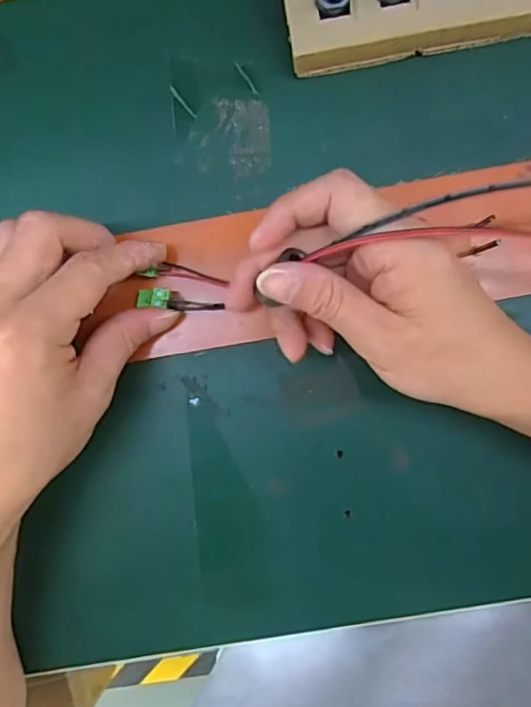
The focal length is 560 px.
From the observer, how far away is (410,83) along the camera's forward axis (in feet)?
1.036

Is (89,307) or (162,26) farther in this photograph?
(162,26)

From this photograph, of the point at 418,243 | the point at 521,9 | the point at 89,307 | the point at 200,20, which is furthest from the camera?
the point at 200,20

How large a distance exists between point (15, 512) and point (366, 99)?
0.283 m

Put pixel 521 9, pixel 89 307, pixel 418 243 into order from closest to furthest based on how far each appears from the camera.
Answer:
pixel 418 243 → pixel 89 307 → pixel 521 9

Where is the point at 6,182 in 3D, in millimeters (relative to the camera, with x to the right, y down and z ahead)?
(-150, -99, 322)

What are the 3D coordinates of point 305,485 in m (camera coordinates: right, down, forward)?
(0.023, 0.077, 0.330)

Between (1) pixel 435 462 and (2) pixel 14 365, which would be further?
(1) pixel 435 462

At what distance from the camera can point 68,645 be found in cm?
33.4

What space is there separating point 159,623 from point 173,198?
0.816ft

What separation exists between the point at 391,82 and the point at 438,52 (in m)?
0.030

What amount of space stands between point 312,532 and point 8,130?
29.3cm

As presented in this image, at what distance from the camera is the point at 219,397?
0.324 meters

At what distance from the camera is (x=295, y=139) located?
31.6cm

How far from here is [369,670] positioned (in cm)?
29.8

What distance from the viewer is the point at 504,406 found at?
0.257 metres

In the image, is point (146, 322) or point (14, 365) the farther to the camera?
point (146, 322)

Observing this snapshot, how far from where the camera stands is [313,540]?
33.1 cm

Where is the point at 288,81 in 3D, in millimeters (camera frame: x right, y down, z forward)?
(13, -154, 314)

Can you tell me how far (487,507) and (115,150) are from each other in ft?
0.931

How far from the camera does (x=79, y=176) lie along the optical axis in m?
0.318

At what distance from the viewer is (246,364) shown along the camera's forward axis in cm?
32.2

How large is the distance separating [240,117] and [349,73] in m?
0.065
